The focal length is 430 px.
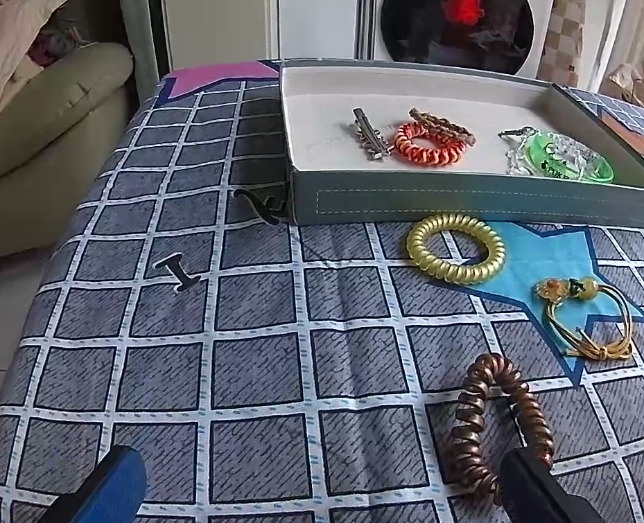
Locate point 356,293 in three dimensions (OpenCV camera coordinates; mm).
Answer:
(16, 15, 203)

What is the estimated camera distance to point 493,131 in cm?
34.9

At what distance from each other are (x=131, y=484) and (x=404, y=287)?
6.09 inches

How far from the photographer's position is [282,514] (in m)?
0.128

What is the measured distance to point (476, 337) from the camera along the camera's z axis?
18.6 centimetres

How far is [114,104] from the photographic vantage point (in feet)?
2.999

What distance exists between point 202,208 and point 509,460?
224 millimetres

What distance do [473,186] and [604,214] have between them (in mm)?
113

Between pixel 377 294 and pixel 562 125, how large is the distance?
0.332 m

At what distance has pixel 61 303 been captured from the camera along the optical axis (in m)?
0.199

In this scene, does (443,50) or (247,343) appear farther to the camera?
(443,50)

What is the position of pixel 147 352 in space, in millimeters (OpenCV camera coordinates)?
(-80, 40, 181)

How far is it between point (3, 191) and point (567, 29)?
1.741 m

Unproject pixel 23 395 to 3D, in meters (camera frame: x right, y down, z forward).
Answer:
(-0.139, 0.056, 0.156)

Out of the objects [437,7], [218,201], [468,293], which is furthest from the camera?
[437,7]

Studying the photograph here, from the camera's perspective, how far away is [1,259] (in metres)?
1.027

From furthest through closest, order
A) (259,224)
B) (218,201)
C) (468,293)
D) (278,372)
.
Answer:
(218,201)
(259,224)
(468,293)
(278,372)

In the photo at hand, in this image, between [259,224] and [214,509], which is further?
[259,224]

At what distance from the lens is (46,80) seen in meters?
0.740

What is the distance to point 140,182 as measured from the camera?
28.6cm

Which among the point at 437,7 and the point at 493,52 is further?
the point at 493,52

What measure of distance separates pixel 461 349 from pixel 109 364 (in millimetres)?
160

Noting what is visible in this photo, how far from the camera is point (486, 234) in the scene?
0.233 m
